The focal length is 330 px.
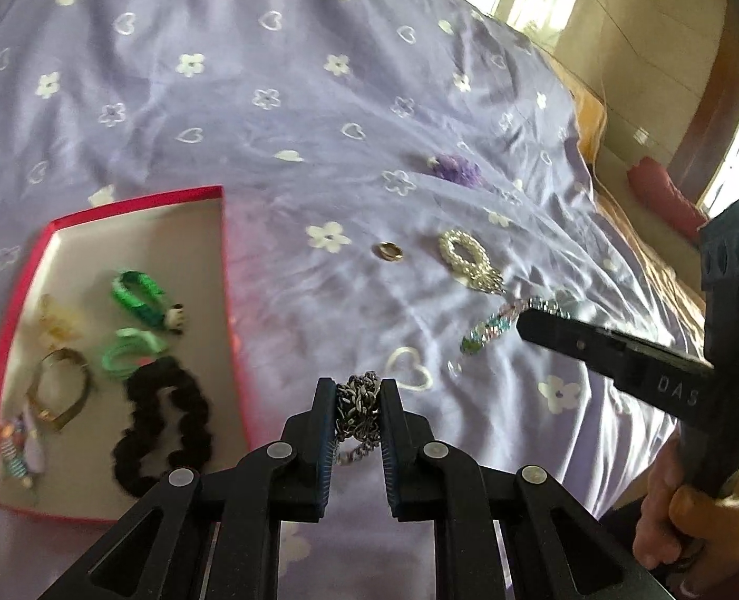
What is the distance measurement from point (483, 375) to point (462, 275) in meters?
0.120

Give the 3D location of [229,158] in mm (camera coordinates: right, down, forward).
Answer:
(-168, -173, 342)

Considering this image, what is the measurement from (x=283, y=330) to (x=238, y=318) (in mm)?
35

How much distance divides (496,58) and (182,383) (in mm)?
792

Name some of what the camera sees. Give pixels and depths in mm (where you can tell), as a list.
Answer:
- gold bangle (59, 391)
- floor (634, 65)
- gold ring (389, 251)
- purple scrunchie (454, 168): 442 mm
- black scrunchie (158, 423): 141 mm
- red-rimmed box (223, 254)

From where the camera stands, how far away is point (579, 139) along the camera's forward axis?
68.0cm

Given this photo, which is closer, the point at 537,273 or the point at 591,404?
the point at 591,404

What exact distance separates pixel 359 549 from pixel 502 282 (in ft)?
0.953

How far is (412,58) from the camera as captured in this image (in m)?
0.465

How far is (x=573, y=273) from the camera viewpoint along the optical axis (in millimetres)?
388

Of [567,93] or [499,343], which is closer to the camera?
[499,343]

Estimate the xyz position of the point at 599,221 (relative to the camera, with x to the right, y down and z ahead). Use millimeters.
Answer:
(593, -203, 668)

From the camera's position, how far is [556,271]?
384 millimetres

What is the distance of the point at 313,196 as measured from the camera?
0.337m

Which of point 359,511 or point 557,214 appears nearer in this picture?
point 359,511

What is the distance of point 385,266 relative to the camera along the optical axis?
299 mm

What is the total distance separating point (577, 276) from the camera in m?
0.388

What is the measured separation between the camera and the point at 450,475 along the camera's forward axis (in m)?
0.069
